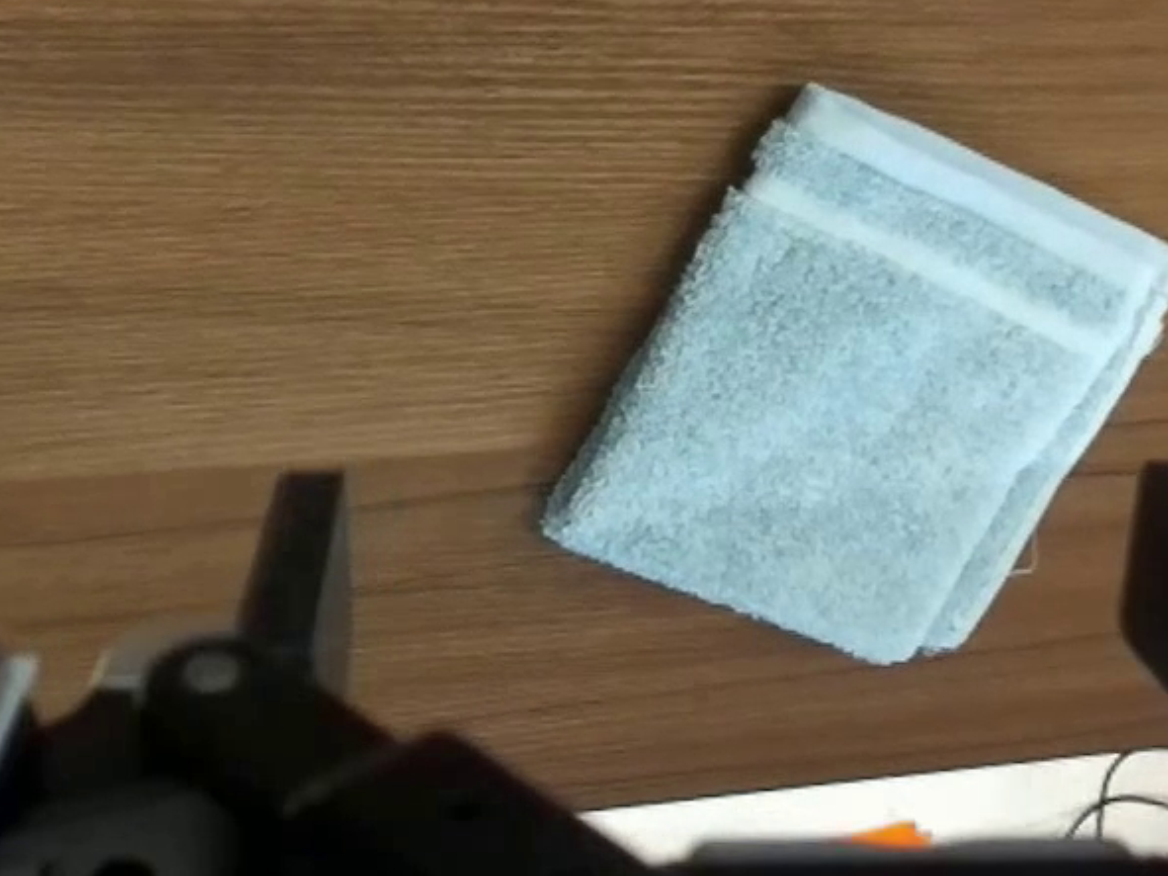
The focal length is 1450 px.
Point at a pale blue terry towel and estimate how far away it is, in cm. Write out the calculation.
Location: (912, 319)
Opposite edges: (740, 611), (1000, 167)
Span in the image = √((1000 − 740)² + (611 − 167)²) = 515 px
Actual span ≈ 18.4 cm
Depth = focal length × actual span / span in the image = 1450 × 18.4 / 515 = 51.8 cm
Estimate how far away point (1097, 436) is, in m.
0.543
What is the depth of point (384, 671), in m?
0.533
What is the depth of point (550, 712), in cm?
55.6
